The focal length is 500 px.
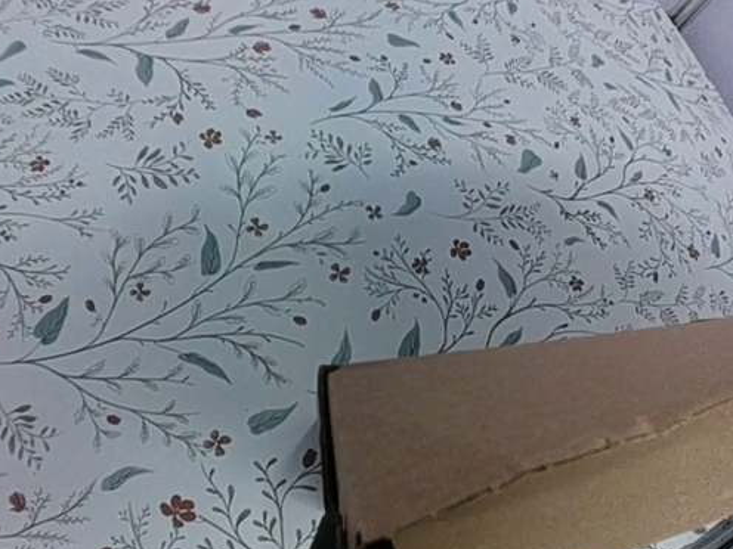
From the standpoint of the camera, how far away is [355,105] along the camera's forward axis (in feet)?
1.270

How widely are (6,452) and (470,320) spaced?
12.26 inches

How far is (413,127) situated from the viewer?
1.293 ft

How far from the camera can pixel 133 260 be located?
0.966 feet

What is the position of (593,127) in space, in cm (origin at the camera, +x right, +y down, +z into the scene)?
(23.1, -14.9, 46.4)

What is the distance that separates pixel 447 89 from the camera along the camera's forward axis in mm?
423

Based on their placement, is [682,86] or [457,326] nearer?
[457,326]

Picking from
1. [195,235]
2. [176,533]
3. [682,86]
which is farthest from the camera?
[682,86]

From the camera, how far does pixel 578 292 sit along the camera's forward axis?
37.8 centimetres

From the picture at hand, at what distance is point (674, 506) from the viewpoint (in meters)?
0.120

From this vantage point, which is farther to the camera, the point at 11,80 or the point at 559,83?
the point at 559,83

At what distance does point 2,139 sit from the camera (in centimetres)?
29.7

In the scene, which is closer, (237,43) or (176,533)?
(176,533)

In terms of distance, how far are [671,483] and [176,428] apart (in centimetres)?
24.7

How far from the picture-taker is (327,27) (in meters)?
0.416

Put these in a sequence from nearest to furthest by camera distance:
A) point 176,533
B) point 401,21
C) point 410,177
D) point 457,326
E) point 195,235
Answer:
point 176,533
point 195,235
point 457,326
point 410,177
point 401,21

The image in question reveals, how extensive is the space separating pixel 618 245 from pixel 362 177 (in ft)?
0.775

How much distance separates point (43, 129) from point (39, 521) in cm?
27.0

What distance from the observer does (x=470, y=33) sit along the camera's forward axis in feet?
1.532

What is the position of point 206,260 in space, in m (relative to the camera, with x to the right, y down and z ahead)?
(-0.101, -0.009, 0.308)

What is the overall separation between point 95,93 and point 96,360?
0.206m

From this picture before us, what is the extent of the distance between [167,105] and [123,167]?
0.062m

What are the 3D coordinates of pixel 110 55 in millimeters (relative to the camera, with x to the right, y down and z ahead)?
(-207, -179, 347)
